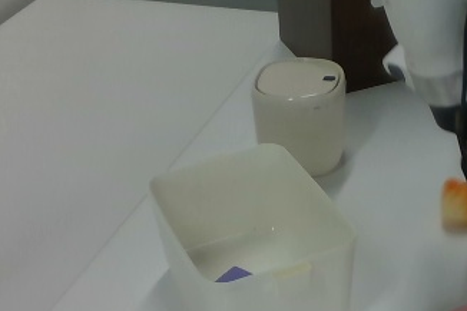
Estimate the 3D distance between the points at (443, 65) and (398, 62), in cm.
8.0
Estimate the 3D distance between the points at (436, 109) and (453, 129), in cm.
3.3
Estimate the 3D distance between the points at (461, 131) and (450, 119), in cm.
2.2
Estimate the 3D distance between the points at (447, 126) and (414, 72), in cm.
9.1
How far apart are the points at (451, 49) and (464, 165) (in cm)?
15.6
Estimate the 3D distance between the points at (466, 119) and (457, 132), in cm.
2.3
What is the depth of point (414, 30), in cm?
88.6
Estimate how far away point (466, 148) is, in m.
1.017
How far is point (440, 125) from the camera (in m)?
1.016
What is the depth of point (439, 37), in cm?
88.9
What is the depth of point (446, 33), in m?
0.886
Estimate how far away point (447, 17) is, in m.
0.874
